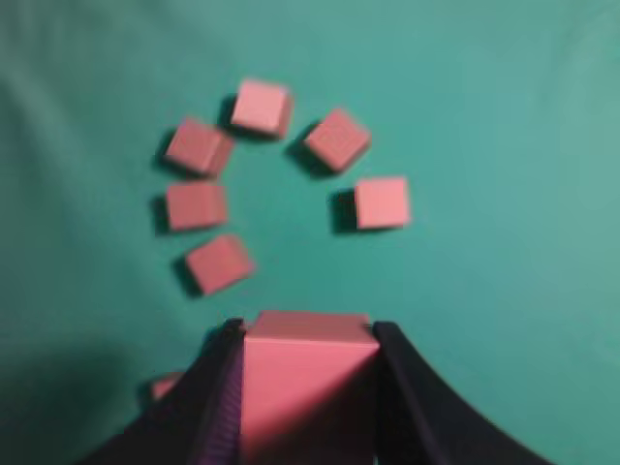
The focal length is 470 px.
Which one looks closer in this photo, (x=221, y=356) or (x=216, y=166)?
(x=221, y=356)

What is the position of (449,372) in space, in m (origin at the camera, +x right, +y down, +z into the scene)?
(0.089, 0.103, 0.311)

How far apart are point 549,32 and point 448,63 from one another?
0.229 feet

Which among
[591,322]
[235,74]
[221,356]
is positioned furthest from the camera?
[235,74]

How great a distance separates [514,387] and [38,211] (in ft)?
1.189

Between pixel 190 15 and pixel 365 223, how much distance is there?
21.3 centimetres

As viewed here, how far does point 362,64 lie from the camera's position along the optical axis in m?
0.339

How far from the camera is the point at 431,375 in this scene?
0.297 feet

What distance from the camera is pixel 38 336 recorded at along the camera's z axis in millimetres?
357

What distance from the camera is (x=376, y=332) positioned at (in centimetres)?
11.1

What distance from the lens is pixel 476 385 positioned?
30.8cm

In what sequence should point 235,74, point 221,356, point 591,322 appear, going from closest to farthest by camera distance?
point 221,356, point 591,322, point 235,74

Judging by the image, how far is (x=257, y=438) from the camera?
4.16 inches

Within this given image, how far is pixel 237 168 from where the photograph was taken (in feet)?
1.127

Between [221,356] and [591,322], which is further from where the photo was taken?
[591,322]

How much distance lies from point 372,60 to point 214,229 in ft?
0.541

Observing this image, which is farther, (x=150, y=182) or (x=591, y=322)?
(x=150, y=182)

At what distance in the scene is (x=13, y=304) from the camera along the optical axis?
0.363m

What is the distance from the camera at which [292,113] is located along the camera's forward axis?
1.123 feet

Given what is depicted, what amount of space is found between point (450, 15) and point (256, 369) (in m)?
0.309

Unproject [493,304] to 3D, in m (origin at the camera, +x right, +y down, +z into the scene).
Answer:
(0.118, 0.058, 0.311)

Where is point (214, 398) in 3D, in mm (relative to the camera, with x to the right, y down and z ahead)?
(-17, 32, 84)

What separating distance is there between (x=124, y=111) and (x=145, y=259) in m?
0.114
